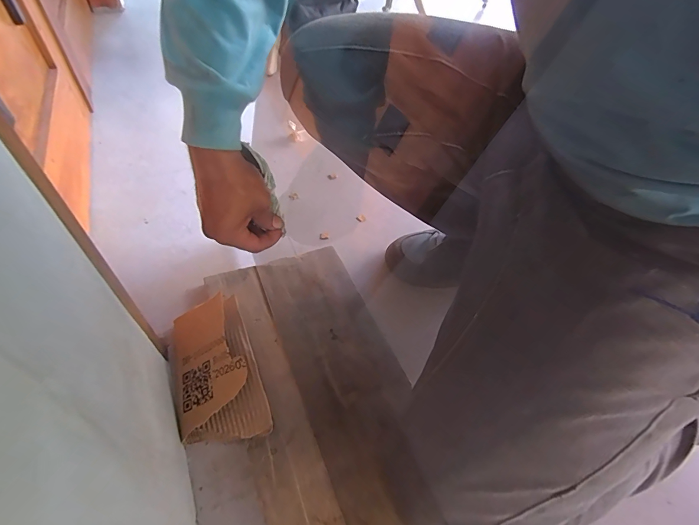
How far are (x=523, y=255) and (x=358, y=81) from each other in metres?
0.246

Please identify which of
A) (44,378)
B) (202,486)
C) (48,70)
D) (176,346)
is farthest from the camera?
(48,70)

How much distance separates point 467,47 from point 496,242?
0.667 feet

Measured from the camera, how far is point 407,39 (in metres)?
0.371

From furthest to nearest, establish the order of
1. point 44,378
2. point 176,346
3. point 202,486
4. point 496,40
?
point 176,346 → point 202,486 → point 496,40 → point 44,378

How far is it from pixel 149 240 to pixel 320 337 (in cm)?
37.3

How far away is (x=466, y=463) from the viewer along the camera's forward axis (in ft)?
1.002

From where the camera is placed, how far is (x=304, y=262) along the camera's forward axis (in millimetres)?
620

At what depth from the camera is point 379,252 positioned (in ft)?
2.164

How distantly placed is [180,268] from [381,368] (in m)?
0.375

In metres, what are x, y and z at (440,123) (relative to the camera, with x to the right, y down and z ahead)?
(0.163, -0.250, 0.652)

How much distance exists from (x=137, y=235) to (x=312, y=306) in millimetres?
364

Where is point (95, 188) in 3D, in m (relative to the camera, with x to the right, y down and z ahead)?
(-0.508, -0.147, 0.723)

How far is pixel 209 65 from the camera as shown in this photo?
315 millimetres

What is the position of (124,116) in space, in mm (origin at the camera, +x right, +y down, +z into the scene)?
(-558, -360, 896)

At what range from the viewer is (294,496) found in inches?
15.79

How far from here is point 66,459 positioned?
0.195 metres

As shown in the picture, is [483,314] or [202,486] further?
[202,486]

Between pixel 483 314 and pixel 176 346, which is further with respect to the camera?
pixel 176 346

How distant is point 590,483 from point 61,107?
953mm

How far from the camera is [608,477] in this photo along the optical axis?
279mm

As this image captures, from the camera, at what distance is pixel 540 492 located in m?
0.284

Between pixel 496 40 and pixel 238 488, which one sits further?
pixel 238 488
